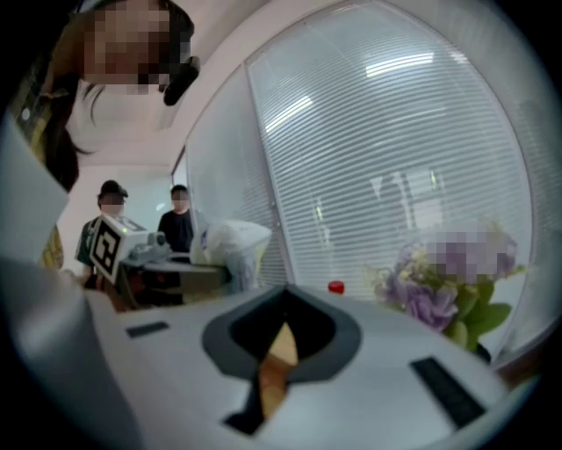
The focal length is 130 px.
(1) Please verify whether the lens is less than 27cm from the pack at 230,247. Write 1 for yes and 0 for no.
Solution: 1
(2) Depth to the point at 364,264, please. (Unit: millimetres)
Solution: 407
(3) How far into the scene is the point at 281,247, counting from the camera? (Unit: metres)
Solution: 0.58
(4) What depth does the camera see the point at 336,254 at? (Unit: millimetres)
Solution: 465
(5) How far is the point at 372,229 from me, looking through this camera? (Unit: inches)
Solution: 15
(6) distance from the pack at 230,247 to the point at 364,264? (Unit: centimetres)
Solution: 45
